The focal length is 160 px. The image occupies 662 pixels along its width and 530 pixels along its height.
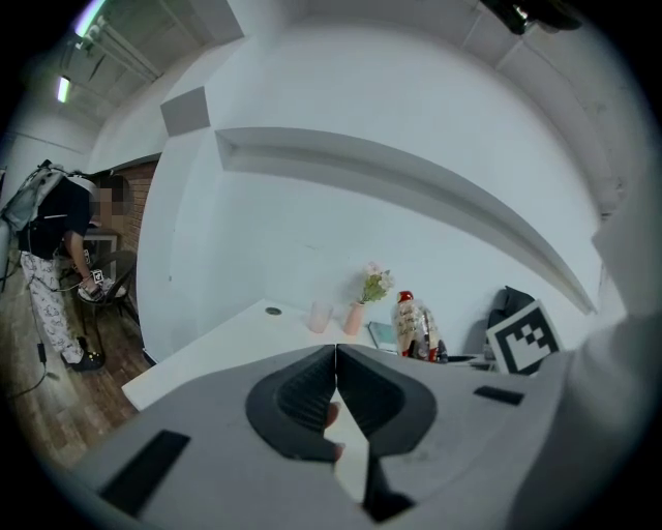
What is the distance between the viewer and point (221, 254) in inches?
27.70

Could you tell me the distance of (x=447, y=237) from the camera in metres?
0.63

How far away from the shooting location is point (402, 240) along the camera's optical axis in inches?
25.35

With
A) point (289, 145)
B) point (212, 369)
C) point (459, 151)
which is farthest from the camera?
point (289, 145)

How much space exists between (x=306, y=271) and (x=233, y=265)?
0.38m

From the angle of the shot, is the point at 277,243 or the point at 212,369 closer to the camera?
the point at 212,369

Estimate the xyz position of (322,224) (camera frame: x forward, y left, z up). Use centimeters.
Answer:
(66.2, 3.9, 17.6)

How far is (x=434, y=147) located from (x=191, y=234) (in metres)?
1.14

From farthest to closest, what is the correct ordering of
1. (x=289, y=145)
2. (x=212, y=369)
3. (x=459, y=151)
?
1. (x=289, y=145)
2. (x=459, y=151)
3. (x=212, y=369)

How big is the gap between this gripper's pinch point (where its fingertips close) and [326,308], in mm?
431

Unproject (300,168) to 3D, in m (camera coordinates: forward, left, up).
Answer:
(0.649, 0.143, 0.449)

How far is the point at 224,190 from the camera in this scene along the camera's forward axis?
68.1cm

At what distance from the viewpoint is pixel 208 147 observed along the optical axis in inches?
20.62

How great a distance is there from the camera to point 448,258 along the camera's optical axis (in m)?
0.64

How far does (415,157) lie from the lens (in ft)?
1.57

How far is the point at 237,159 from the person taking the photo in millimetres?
666

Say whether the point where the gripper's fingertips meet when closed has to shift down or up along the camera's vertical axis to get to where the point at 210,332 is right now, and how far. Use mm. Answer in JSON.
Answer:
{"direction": "down", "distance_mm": 133}

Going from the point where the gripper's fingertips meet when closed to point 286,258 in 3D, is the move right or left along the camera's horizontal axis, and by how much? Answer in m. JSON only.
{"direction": "left", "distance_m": 0.211}

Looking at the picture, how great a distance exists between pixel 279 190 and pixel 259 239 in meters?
0.25

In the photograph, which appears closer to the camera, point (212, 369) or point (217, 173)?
point (212, 369)

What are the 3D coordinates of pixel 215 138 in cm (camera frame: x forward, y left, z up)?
(53.5, 57.1, 62.6)

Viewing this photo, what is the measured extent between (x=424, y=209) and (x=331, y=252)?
0.47m

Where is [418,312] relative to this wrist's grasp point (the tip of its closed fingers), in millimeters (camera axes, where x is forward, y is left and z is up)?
(94, -118, -15)

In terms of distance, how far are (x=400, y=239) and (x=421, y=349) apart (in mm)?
551

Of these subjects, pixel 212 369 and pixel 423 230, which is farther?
pixel 423 230

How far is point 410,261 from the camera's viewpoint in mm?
648

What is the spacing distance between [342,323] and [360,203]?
0.53m
